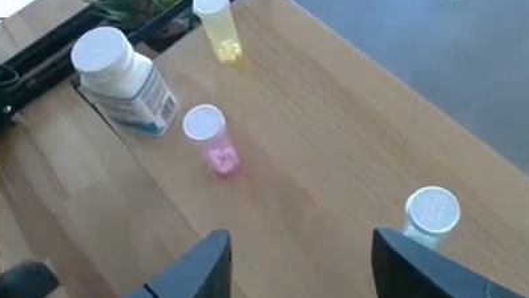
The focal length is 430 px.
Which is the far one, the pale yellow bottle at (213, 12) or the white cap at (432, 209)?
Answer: The pale yellow bottle
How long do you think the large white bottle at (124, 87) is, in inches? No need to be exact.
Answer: 3 in
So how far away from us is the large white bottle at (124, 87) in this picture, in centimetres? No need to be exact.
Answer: 30 cm
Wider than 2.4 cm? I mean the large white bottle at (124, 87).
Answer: Yes
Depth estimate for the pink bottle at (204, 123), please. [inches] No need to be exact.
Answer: 11 in
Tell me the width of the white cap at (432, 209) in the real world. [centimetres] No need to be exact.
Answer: 3 cm
